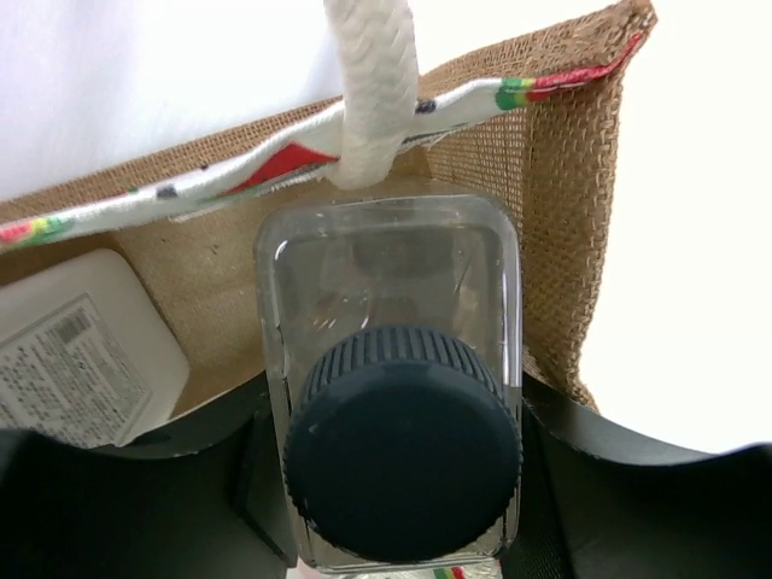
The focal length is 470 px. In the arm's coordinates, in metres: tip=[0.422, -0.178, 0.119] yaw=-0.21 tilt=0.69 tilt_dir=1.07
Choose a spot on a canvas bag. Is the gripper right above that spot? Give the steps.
Canvas bag: at (548, 117)
Going straight down, the gripper lands at: (353, 287)
Error right in the image ≈ 0.022 m
Error up in the image ≈ 0.065 m
Image right, in the arm's axes = (cos(yaw), sin(yaw)) = (cos(-0.21), sin(-0.21)) = (0.978, -0.208)
Image up, in the arm's axes = (-sin(yaw), cos(yaw)) = (0.208, 0.978)
Move = error right * image right + error up * image up = 0.022 * (0.978, -0.208) + 0.065 * (0.208, 0.978) = (0.035, 0.059) m
Goal = tip + move = (0.422, -0.178) + (0.035, 0.059) = (0.457, -0.119) m
Length of the move = sqrt(0.035^2 + 0.059^2) = 0.069 m
Lined up (within 0.02 m)? 0.069 >= 0.02, so no
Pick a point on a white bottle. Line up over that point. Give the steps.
White bottle: at (94, 370)
Going straight down, the gripper lands at: (353, 287)
Error right in the image ≈ -0.097 m
Error up in the image ≈ -0.008 m
Image right, in the arm's axes = (cos(yaw), sin(yaw)) = (cos(-0.21), sin(-0.21)) = (0.978, -0.208)
Image up, in the arm's axes = (-sin(yaw), cos(yaw)) = (0.208, 0.978)
Move = error right * image right + error up * image up = -0.097 * (0.978, -0.208) + (-0.008) * (0.208, 0.978) = (-0.097, 0.012) m
Goal = tip + move = (0.422, -0.178) + (-0.097, 0.012) = (0.325, -0.166) m
Length of the move = sqrt((-0.097)^2 + 0.012^2) = 0.098 m
Lined up already (within 0.02 m)? 0.098 >= 0.02, so no
